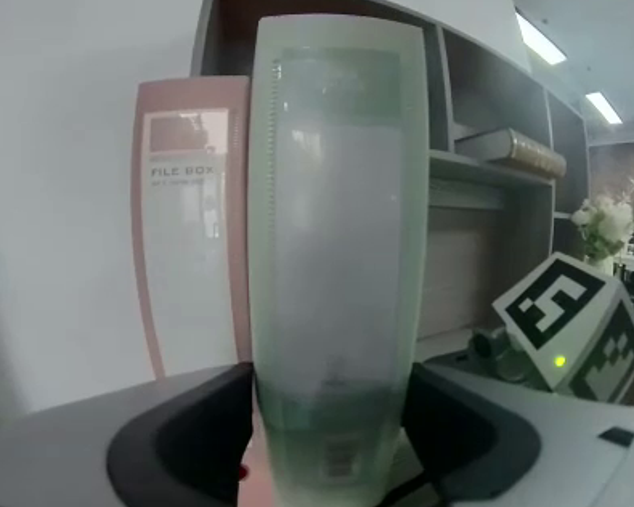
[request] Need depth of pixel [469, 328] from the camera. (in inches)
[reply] 19.8 inches or so.
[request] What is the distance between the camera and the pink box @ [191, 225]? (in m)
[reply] 0.103 meters, roughly.
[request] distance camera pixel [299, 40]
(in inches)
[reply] That's 2.2 inches.
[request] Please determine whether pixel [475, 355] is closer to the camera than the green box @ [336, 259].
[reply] No.
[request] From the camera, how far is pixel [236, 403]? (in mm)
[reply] The depth is 71 millimeters.
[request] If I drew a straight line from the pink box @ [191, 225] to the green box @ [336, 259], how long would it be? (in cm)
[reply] Estimated: 7.4 centimeters.
